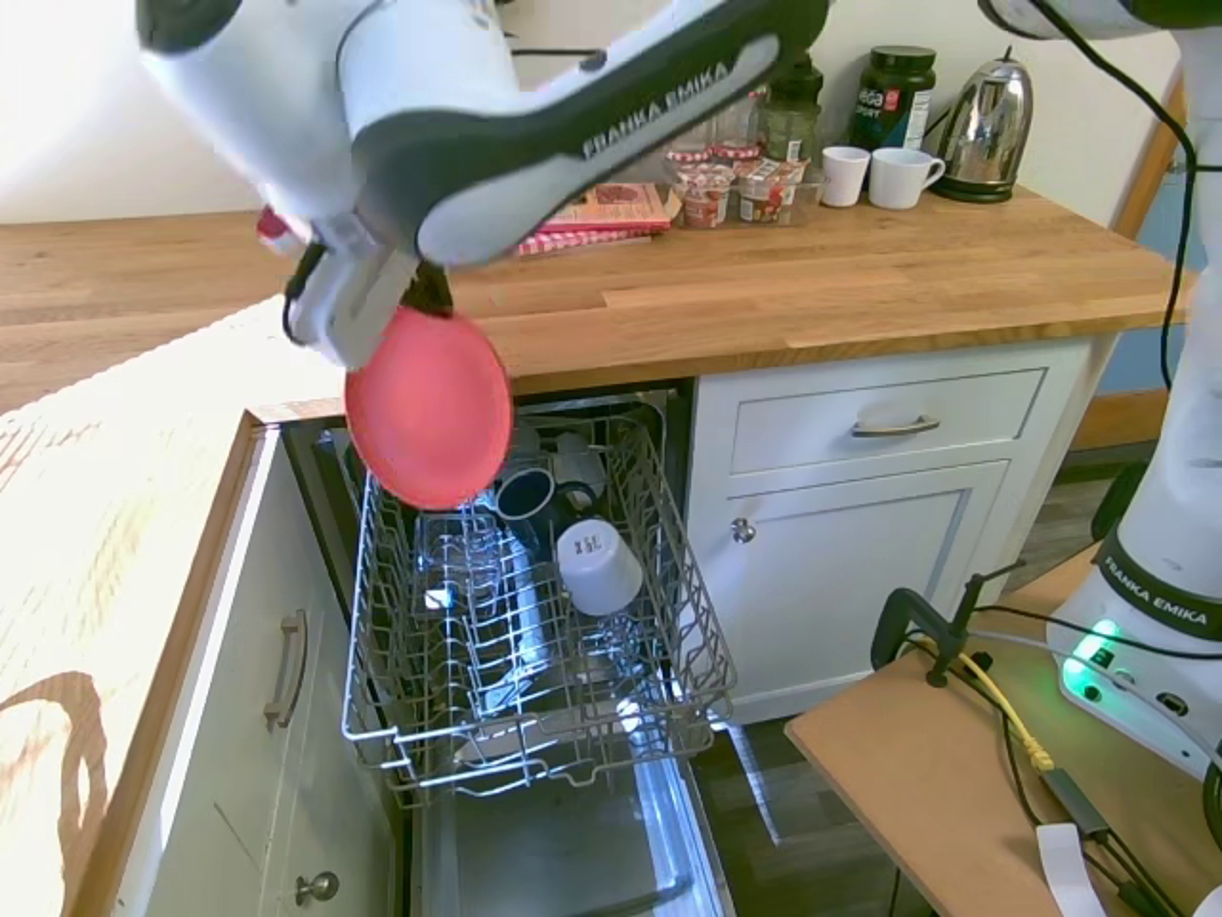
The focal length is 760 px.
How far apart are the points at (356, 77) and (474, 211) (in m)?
0.10
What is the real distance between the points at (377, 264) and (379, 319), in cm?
4.4
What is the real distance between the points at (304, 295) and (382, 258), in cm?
7.1
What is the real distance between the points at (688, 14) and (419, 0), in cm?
14.0
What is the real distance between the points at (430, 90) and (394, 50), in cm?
3.2
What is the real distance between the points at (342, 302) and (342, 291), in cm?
0.8
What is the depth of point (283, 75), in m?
0.38
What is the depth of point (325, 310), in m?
0.52
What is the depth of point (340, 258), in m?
0.53
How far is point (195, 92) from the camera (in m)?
0.38
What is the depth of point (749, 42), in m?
0.37
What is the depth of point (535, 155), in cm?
37.1
